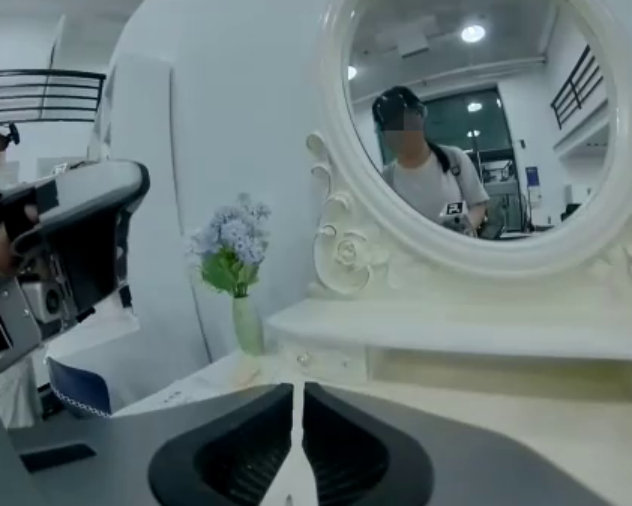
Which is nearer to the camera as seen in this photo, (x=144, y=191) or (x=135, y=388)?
(x=144, y=191)

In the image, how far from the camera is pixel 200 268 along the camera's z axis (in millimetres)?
399

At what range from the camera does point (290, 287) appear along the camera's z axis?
53.5cm

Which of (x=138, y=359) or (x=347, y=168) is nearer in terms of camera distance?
(x=347, y=168)

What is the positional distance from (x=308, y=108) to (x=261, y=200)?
0.779ft

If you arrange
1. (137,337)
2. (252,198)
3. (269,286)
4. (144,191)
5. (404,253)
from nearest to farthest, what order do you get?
(144,191)
(404,253)
(252,198)
(269,286)
(137,337)

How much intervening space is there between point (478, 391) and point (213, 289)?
474 millimetres

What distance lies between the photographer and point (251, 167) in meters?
0.563

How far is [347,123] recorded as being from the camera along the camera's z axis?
0.382 m

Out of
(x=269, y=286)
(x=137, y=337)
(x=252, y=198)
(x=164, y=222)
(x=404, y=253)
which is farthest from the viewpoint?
(x=164, y=222)

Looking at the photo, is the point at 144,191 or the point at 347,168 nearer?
the point at 144,191

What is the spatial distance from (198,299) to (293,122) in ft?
2.556

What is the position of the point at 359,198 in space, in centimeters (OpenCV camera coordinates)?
(7.3, -9.1, 37.8)

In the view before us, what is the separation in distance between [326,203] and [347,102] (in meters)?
0.197

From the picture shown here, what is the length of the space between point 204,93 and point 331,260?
0.731 meters

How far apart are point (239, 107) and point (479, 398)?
2.618 feet

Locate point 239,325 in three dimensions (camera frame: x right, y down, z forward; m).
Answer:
(-0.149, 0.140, 0.414)

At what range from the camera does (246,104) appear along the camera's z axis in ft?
1.780

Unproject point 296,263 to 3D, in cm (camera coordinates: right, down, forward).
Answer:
(-4.4, 2.4, 51.4)

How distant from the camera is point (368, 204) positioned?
1.211 ft

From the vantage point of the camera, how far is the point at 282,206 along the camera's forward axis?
0.517 meters

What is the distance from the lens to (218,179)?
2.151 feet

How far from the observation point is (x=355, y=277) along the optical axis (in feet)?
1.342
